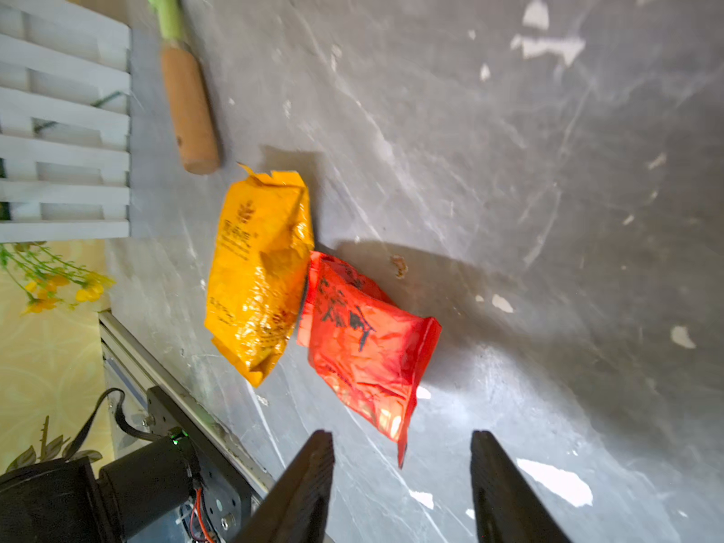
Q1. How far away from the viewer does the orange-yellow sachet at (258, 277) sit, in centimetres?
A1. Somewhere near 16.6 centimetres.

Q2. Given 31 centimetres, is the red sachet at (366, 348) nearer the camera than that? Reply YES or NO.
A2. YES

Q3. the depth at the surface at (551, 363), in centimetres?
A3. Roughly 10.8 centimetres from the viewpoint.

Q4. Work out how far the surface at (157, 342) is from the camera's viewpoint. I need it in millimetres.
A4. About 383 millimetres from the camera.

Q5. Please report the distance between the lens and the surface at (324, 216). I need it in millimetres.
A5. Around 178 millimetres.

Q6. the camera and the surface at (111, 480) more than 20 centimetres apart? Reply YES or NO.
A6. YES

